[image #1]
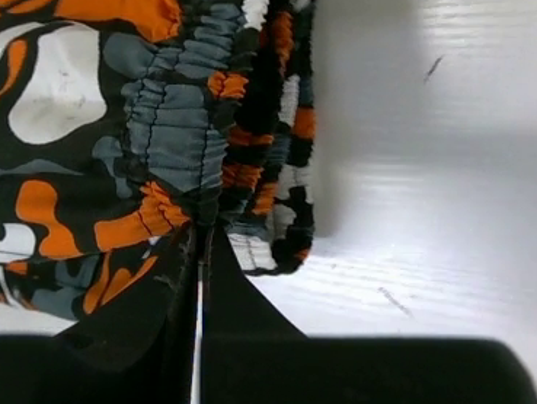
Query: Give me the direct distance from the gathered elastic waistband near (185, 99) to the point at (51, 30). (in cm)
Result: They're about 8.9 cm apart.
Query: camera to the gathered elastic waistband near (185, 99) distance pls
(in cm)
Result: The camera is 14.9 cm from the gathered elastic waistband near (185, 99).
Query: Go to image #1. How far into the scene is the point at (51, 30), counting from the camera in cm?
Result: It's 20.4 cm away.
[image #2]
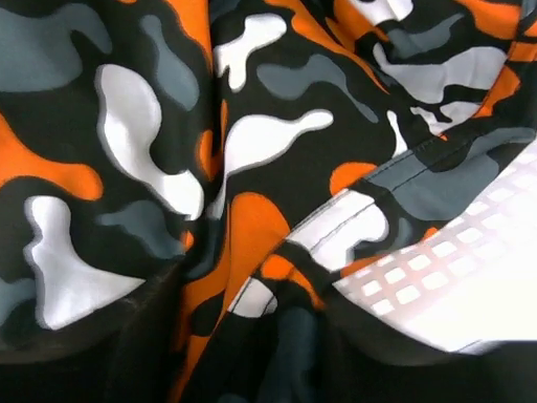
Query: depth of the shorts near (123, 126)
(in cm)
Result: Close to 12.9 cm.
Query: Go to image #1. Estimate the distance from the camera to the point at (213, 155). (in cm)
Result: It's 14.5 cm away.
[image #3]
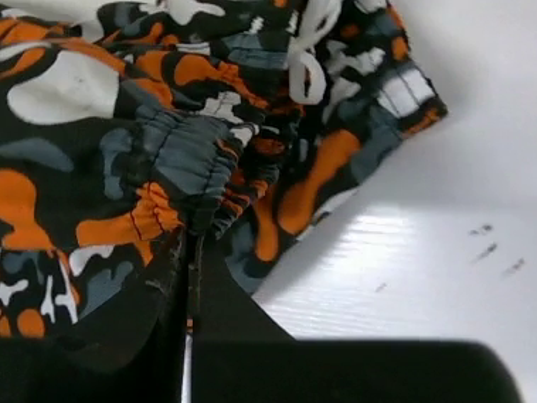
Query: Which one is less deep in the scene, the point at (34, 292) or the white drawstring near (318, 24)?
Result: The white drawstring near (318, 24) is closer.
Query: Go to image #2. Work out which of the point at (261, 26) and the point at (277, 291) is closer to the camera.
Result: The point at (277, 291) is nearer the lens.
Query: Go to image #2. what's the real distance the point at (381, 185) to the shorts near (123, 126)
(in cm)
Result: That's roughly 8.4 cm.
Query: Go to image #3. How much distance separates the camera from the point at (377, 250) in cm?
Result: Estimated at 30.4 cm.
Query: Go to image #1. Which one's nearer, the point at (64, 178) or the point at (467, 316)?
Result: The point at (64, 178) is nearer the lens.
